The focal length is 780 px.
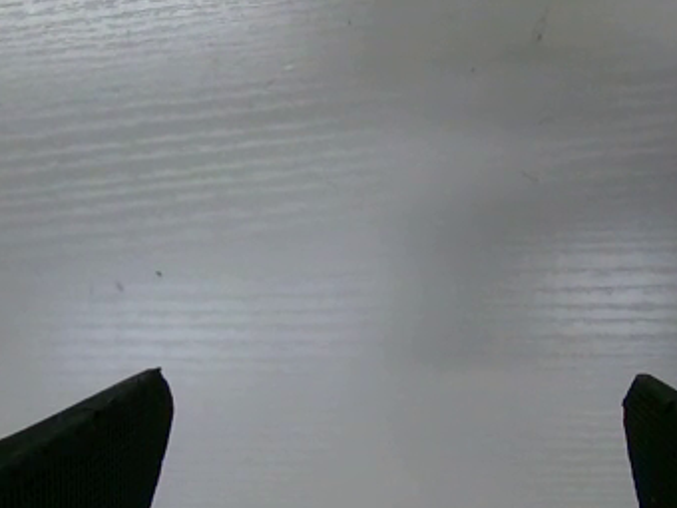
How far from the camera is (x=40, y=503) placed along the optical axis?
103 millimetres

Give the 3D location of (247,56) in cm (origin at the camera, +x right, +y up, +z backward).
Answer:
(-2.5, 5.5, -22.6)

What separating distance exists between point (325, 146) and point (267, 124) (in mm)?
18

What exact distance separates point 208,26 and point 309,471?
0.15 metres

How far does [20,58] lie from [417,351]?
146 millimetres

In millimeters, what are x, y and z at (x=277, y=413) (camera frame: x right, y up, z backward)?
(-20, -54, -267)

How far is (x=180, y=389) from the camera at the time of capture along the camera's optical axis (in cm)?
27.1

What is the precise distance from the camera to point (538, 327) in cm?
23.7

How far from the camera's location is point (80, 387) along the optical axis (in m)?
0.28

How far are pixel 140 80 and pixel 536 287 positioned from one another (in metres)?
0.13

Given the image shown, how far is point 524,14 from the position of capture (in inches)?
8.14

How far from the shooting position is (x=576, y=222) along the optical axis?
0.22m

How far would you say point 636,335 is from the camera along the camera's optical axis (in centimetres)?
23.2

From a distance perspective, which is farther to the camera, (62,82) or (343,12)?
(62,82)

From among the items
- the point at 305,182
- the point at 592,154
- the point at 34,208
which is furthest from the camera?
the point at 34,208

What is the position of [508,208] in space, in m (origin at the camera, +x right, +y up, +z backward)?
(0.050, 0.013, -0.226)

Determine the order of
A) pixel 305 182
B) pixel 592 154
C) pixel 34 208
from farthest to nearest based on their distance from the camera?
pixel 34 208, pixel 305 182, pixel 592 154

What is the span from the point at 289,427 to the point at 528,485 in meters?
0.08

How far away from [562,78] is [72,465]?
0.522 feet

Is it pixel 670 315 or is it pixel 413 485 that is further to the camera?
pixel 413 485

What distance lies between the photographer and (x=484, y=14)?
0.685ft

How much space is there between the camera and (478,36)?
0.21m
